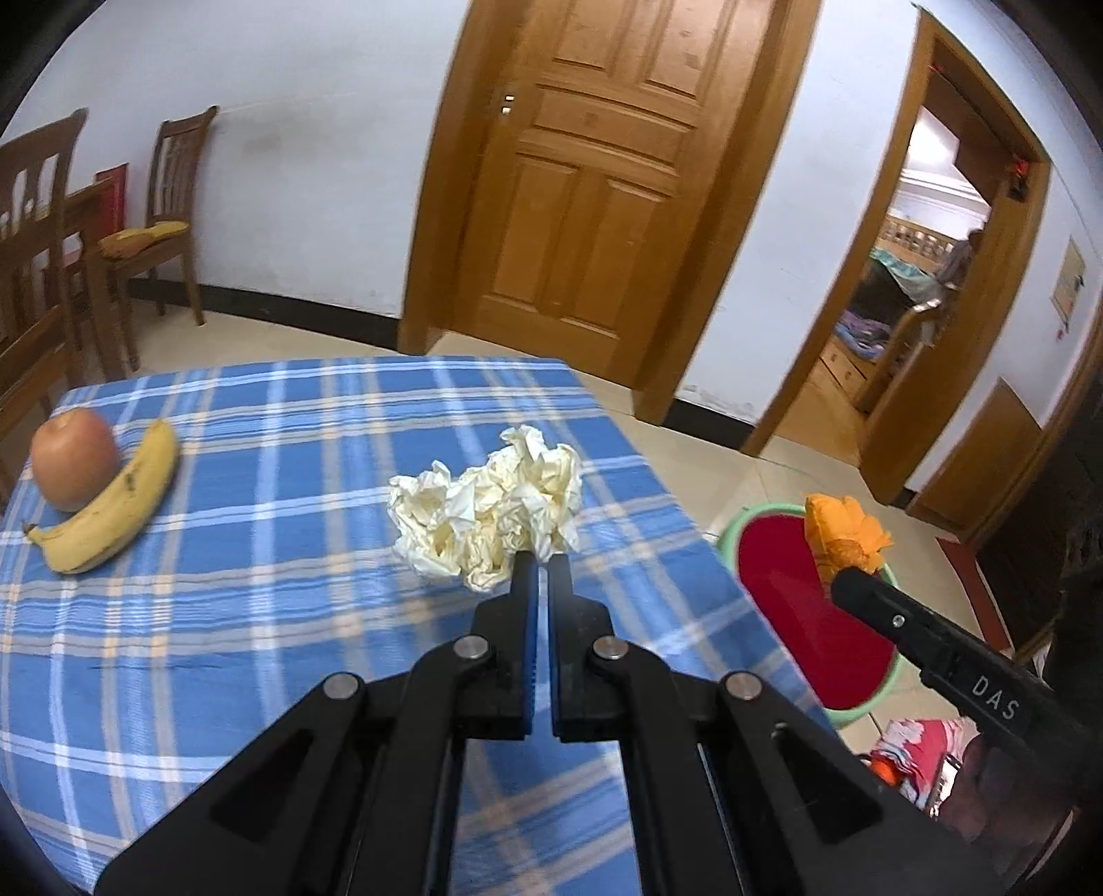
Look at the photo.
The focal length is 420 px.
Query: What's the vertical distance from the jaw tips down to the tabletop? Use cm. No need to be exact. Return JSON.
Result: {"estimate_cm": 10}
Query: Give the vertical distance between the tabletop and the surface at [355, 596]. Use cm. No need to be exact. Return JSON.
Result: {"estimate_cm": 0}
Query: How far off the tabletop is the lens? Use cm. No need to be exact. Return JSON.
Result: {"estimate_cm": 20}
